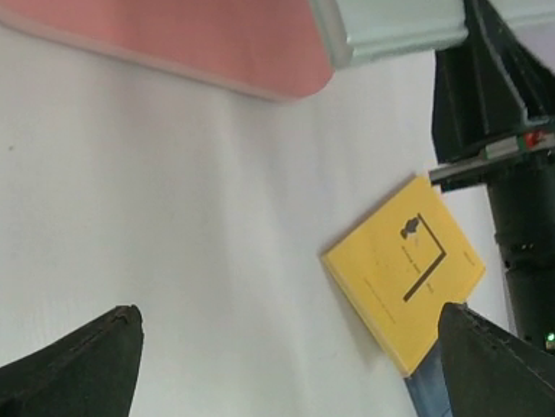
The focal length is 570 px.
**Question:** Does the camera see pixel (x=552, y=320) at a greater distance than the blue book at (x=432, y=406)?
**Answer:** No.

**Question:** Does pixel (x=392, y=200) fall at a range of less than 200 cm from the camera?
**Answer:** Yes.

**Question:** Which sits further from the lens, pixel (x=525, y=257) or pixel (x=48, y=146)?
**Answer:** The farther one is pixel (x=48, y=146).

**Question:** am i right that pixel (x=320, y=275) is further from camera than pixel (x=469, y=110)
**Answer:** Yes.

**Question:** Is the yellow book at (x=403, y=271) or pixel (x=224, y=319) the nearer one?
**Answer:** Pixel (x=224, y=319) is nearer.

